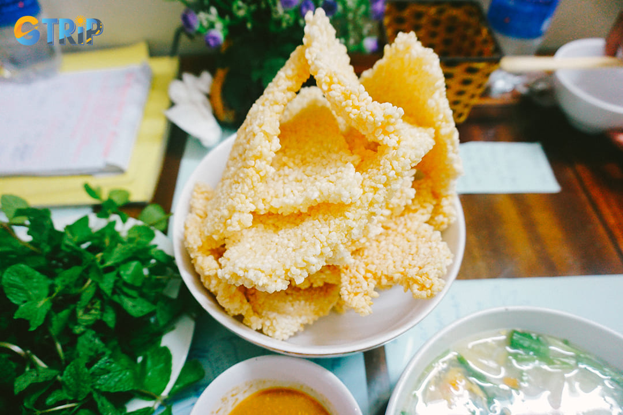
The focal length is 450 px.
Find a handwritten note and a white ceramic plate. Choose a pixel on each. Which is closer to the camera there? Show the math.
Handwritten note: at (505, 169), depth ≈ 45.5 cm
White ceramic plate: at (326, 327), depth ≈ 33.0 cm
Depths: 33.0 < 45.5
Closer to the camera: white ceramic plate
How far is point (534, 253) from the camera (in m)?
0.400
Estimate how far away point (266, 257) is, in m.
0.281
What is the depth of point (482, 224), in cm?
41.7
